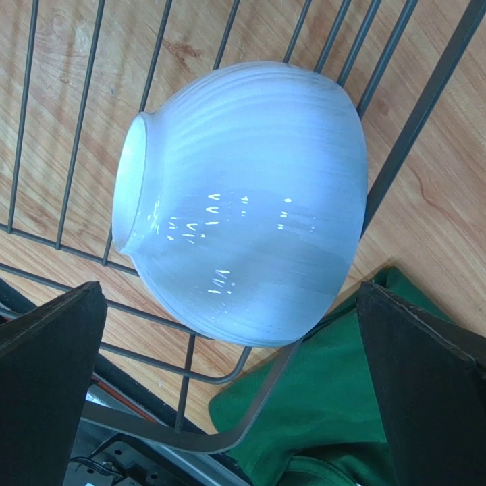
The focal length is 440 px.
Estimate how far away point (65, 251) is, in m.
0.270
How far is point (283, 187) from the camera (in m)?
0.133
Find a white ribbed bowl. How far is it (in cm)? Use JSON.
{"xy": [251, 203], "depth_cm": 13.5}
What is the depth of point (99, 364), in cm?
34.5
